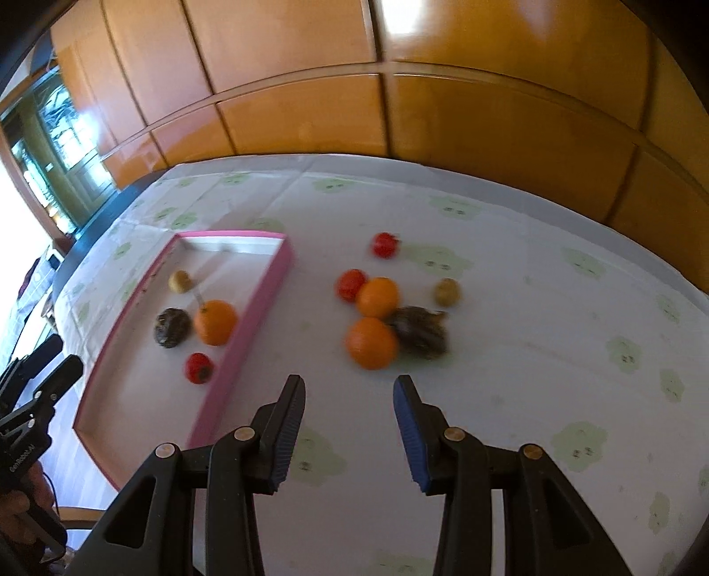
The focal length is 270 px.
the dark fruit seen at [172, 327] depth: 8.8 in
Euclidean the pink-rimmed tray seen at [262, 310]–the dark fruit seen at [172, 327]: 3.7 in
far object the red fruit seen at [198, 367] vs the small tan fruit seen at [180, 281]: the small tan fruit
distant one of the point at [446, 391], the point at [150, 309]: the point at [150, 309]
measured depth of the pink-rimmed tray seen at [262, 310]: 9.4 in
